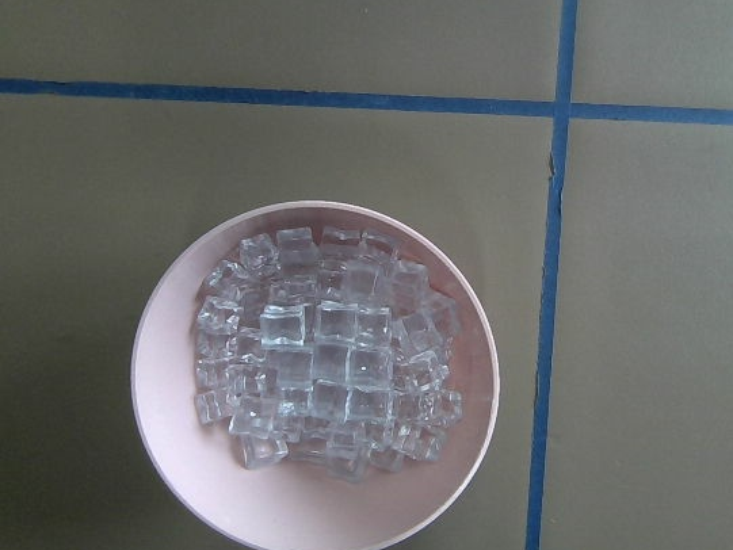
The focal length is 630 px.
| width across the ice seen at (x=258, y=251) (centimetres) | 2.1 |
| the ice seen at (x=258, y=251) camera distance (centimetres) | 37.5 |
